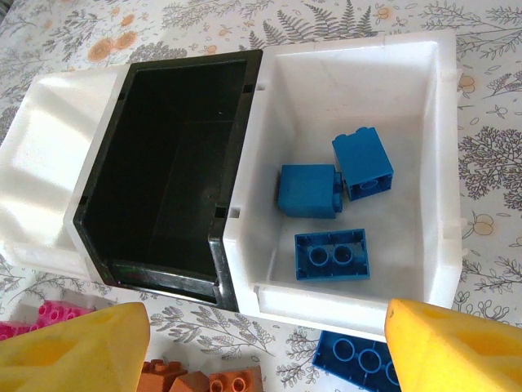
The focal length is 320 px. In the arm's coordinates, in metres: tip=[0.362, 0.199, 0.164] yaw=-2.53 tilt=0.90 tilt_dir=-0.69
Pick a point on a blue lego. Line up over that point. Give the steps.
Blue lego: at (351, 359)
Going straight down, the gripper lands at: (326, 327)
Error right in the image ≈ 0.011 m
Error up in the image ≈ -0.019 m
Image right, in the arm's axes = (cos(yaw), sin(yaw)) = (cos(-2.53), sin(-2.53)) = (-0.819, -0.574)
Image up, in the arm's axes = (-sin(yaw), cos(yaw)) = (0.574, -0.819)
Move = error right × image right + error up × image up = 0.011 × (-0.819, -0.574) + (-0.019) × (0.574, -0.819) = (-0.020, 0.009) m
Target = tip + move = (0.362, 0.199) + (-0.020, 0.009) = (0.342, 0.208) m
Length of the move = √((-0.020)² + 0.009²) = 0.022 m
Lined up to begin with (within 0.02 m)? 0.022 ≥ 0.02, so no
